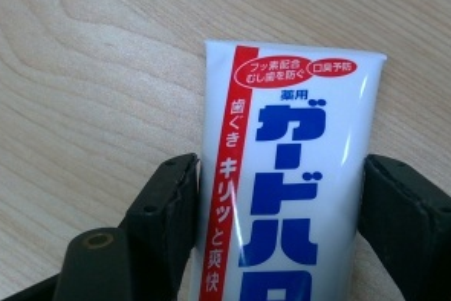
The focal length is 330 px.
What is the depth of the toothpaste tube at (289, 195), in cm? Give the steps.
Actual span: about 4.1 cm
Edge pixels: (202, 189), (359, 201)
Span in pixels = sqrt((359 - 202)^2 + (201 - 189)^2) = 157 px
Depth = focal length * actual span / span in pixels = 330 * 4.1 / 157 = 8.6 cm
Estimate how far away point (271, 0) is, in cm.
12.5
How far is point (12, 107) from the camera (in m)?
0.123
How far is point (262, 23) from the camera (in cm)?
12.4
